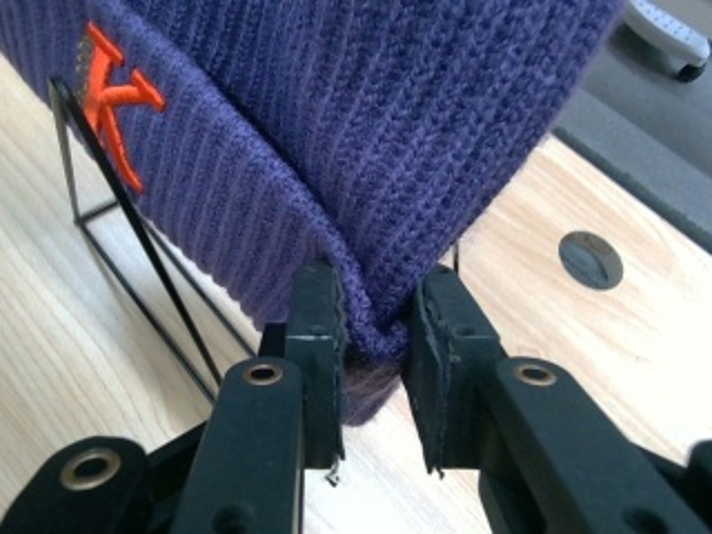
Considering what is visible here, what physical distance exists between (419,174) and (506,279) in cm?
26.6

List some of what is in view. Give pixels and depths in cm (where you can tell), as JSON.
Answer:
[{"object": "folded cuff", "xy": [372, 323], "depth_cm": 9.8}, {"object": "stand", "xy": [145, 243]}]

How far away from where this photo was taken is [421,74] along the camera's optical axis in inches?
3.14

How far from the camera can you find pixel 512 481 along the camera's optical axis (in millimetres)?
69

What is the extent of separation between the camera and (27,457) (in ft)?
0.750

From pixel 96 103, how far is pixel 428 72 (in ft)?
0.393

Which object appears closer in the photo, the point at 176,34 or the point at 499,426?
the point at 499,426

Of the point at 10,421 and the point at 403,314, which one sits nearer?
the point at 403,314

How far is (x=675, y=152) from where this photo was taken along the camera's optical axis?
1.335 meters

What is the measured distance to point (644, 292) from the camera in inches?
13.92

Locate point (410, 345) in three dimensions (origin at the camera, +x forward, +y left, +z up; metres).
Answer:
(0.096, -0.011, -0.016)

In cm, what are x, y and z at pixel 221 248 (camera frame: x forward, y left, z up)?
(15.1, 4.3, 0.6)

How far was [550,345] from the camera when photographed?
31.8cm

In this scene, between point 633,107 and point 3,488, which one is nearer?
point 3,488

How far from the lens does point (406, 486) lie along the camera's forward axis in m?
0.259

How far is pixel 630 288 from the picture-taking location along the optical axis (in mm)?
354

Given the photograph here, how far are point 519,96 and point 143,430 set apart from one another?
0.802ft

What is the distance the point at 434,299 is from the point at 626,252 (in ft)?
1.104
